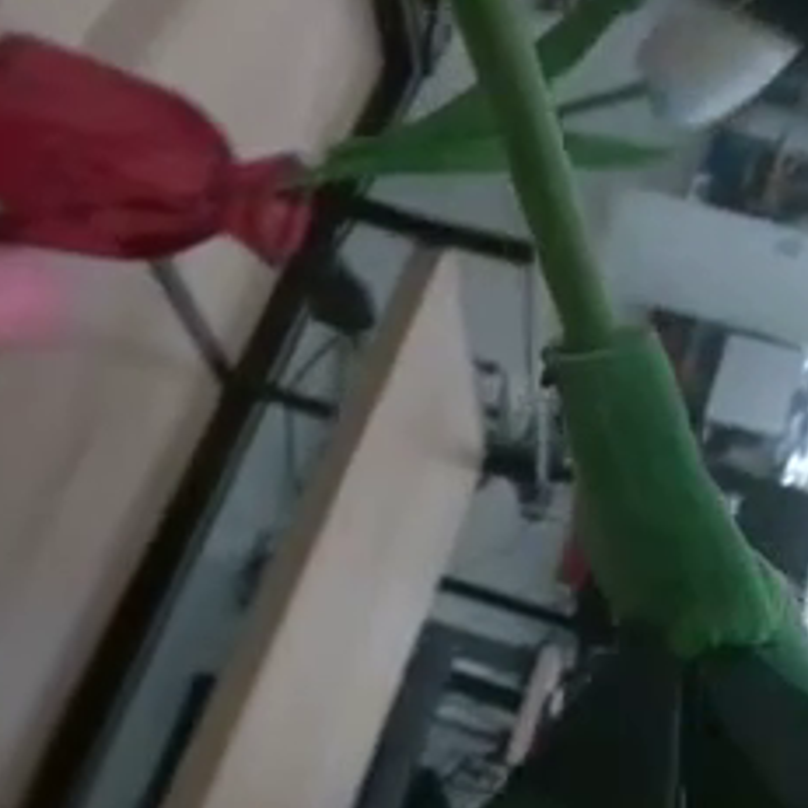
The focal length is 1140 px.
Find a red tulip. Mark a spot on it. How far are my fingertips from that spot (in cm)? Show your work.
Where the fingertips would meet: at (676, 670), depth ≈ 10.9 cm
Red tulip: at (110, 173), depth ≈ 35.5 cm
Forward = object depth − fingertip depth = 35.5 − 10.9 = 24.6 cm
Right of the fingertips ≈ -15.4 cm
Down from the fingertips ≈ -11.4 cm
Distance = √(forward² + right² + down²) = √(24.6² + (-15.4)² + (-11.4)²) = 31.2 cm
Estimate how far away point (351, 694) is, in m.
0.459
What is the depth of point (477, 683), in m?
3.387
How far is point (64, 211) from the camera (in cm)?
35.9
